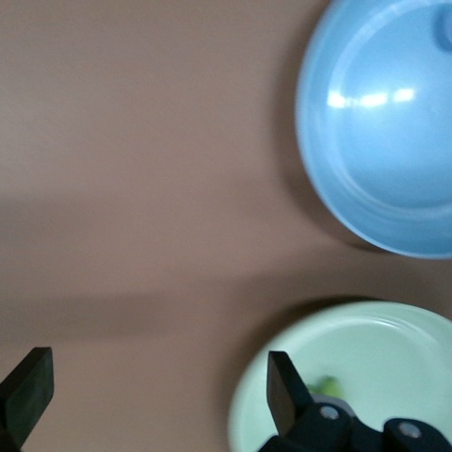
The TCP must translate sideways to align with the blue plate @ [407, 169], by 6.5 inches to the right.
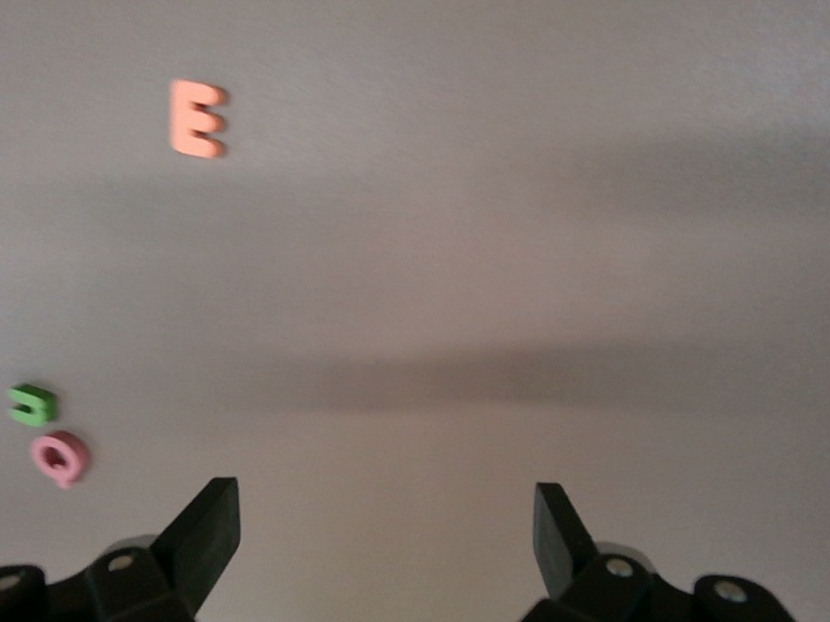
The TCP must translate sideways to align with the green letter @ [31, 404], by 9.0 inches to the left.
